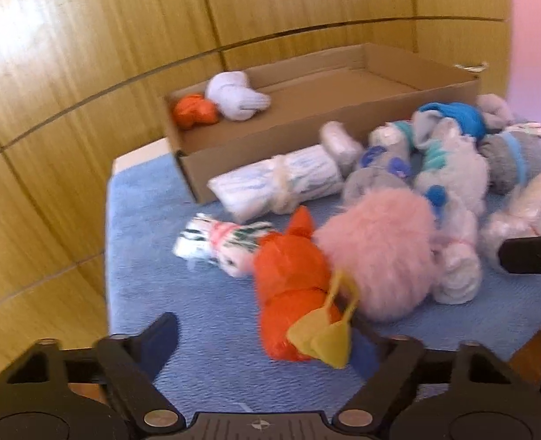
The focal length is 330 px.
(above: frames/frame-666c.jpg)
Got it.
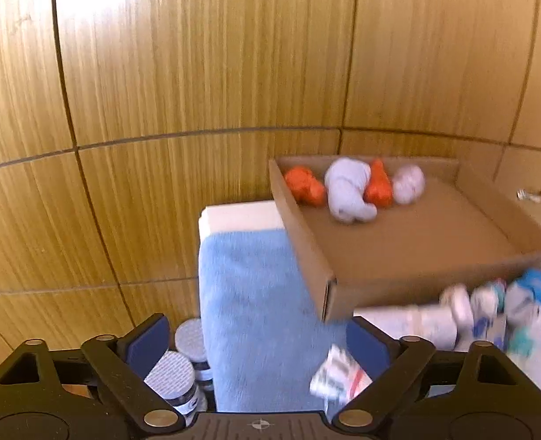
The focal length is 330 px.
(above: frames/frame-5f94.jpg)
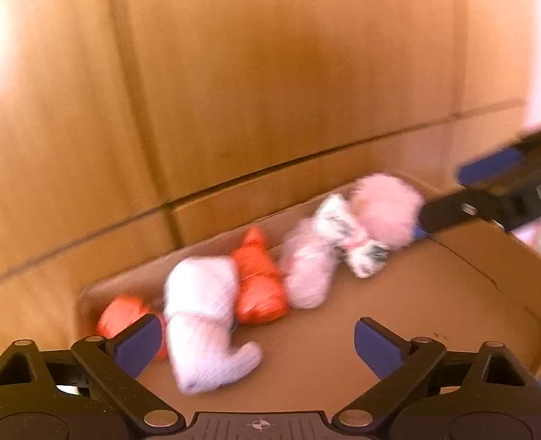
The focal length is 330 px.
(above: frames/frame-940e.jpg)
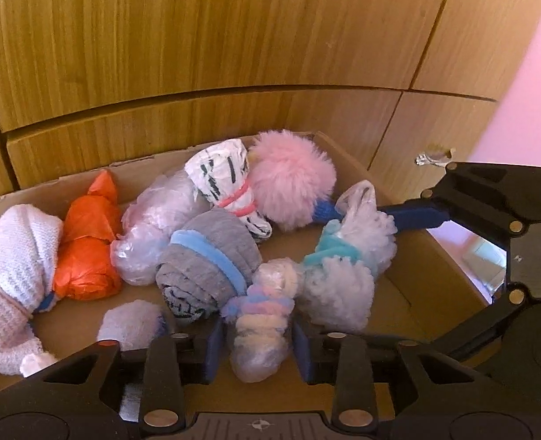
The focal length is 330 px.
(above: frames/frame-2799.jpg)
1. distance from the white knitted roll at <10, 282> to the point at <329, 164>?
Best guess: 7.8 in.
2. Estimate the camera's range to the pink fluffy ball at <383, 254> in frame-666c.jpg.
Depth: 5.5 in.
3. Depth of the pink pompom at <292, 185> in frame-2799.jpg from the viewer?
It's 7.5 in away.
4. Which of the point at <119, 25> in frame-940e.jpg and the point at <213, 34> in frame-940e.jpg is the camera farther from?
The point at <213, 34> in frame-940e.jpg is deeper.
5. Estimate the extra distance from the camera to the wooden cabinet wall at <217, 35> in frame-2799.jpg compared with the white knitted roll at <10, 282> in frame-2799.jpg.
Around 1.8 in deeper.
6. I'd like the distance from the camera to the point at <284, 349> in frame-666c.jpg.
The depth is 5.0 in.
